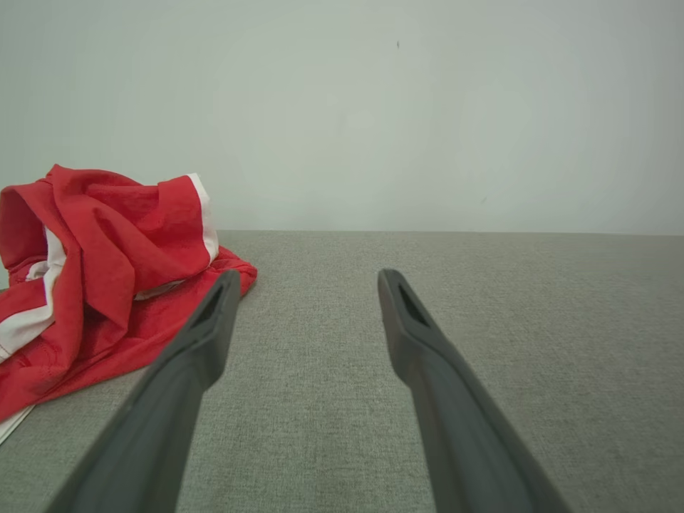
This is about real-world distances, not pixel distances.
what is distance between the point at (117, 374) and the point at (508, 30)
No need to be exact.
Approximately 642 mm
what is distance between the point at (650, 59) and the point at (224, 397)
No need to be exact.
Approximately 740 mm
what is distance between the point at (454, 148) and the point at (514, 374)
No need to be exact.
Approximately 437 mm
